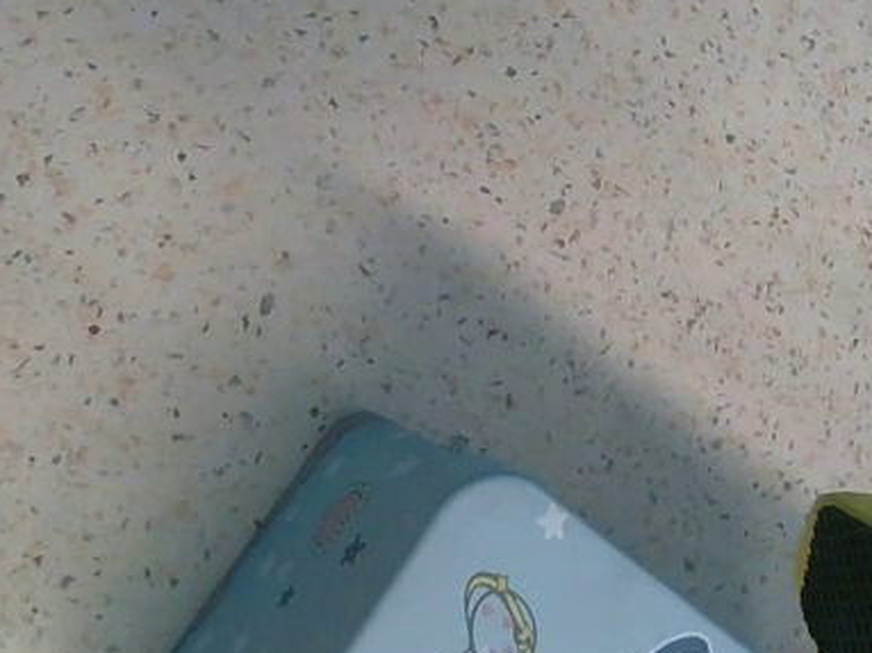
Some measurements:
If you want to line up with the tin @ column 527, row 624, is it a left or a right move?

right

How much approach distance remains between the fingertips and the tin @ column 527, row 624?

about 37 mm

